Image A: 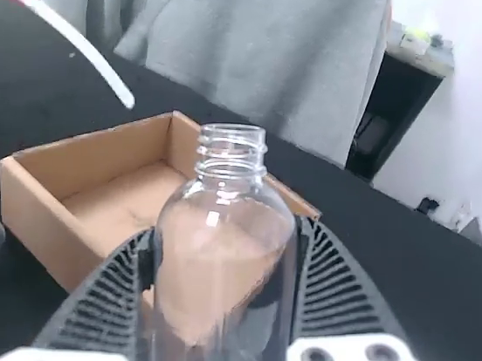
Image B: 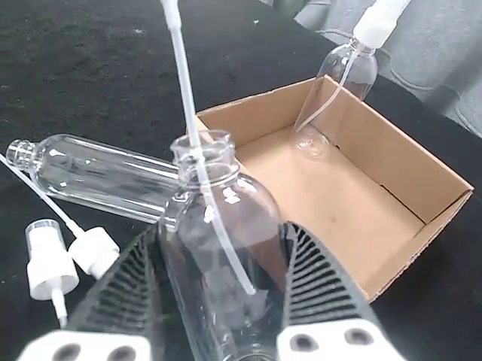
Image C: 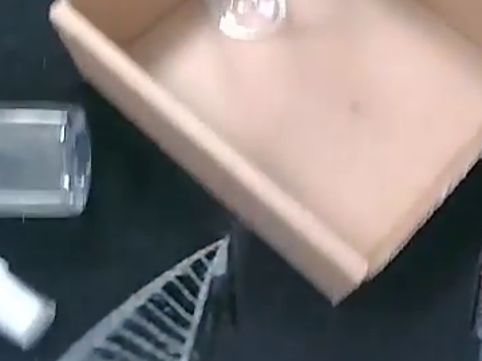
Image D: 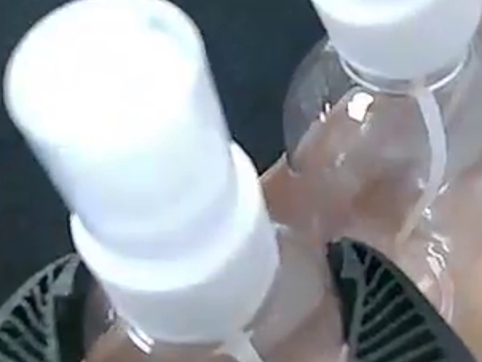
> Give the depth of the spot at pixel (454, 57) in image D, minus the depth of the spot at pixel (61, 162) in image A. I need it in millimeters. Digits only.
-164
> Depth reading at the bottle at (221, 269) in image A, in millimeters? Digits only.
107
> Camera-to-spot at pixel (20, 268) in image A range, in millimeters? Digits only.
234
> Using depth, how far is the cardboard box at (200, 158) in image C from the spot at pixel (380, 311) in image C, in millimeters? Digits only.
95
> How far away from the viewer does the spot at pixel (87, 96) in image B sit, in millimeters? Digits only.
305
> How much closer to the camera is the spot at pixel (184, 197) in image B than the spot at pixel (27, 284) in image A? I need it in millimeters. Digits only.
117
